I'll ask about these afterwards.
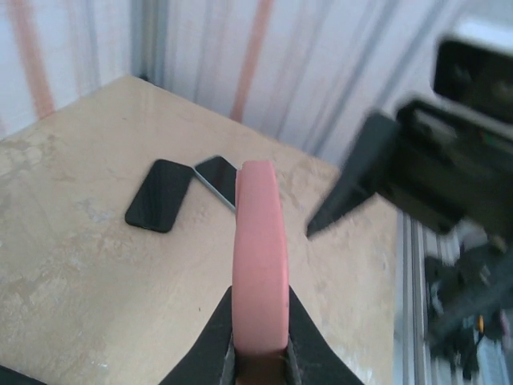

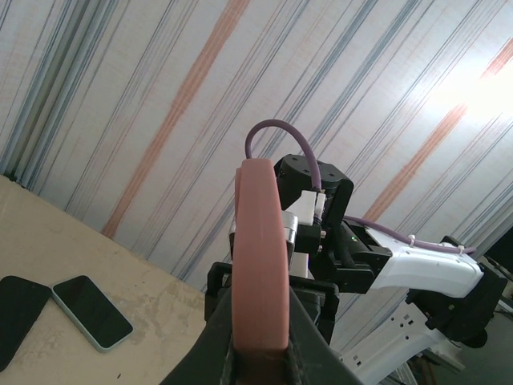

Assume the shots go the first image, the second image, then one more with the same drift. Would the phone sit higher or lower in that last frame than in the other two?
lower

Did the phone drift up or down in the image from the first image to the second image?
down

